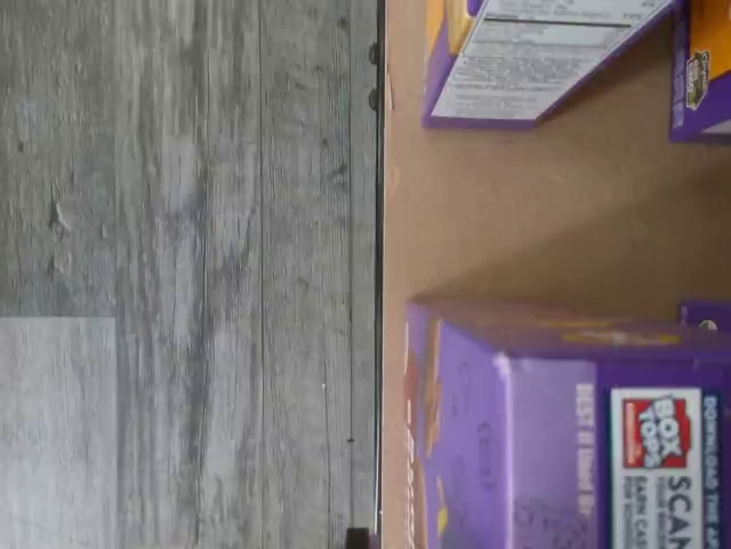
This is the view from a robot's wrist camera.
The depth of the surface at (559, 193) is 0.30 m.
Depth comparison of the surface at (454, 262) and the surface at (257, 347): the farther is the surface at (257, 347).
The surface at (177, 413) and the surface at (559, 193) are 0.22 m apart.
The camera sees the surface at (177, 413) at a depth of 0.36 m.
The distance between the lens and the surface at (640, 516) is 0.10 m.
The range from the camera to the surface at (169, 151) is 0.36 m.
